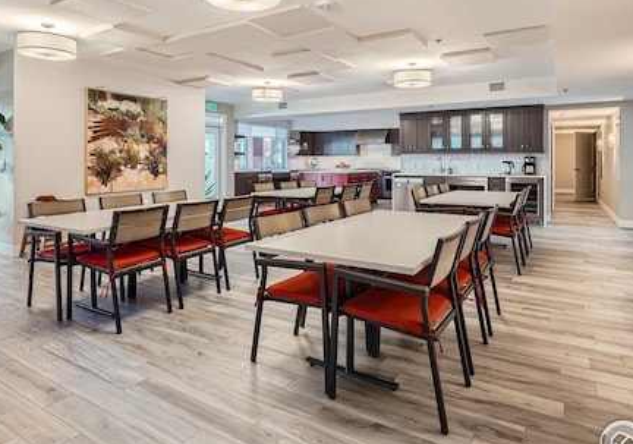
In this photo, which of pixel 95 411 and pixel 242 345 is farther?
pixel 242 345

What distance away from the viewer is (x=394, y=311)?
83.1 inches

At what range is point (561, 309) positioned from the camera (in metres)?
3.45

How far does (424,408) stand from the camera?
2125 millimetres

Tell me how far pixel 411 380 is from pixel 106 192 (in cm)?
519

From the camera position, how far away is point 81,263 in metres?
3.12

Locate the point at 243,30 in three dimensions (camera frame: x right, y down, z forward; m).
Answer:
(-0.71, -1.88, 4.11)

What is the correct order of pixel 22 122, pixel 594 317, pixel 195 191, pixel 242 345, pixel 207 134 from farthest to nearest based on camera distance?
pixel 207 134, pixel 195 191, pixel 22 122, pixel 594 317, pixel 242 345

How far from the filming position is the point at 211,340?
2.85 metres

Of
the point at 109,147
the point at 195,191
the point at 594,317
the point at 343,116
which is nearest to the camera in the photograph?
the point at 594,317

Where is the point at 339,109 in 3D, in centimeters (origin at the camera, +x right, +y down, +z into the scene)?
(46, -233, 876)

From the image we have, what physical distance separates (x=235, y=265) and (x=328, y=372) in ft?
9.32

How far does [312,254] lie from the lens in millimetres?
2115

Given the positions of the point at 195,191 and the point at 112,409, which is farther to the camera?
the point at 195,191

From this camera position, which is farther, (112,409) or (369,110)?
(369,110)

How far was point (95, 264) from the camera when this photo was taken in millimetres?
3039

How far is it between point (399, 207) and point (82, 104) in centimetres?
620

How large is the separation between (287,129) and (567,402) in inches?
446

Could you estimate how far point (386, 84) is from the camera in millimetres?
7454

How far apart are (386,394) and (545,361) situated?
1.03 metres

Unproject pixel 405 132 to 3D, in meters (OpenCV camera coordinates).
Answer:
(1.92, -1.97, 9.38)

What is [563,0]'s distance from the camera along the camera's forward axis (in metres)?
2.78

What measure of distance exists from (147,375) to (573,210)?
1080 cm
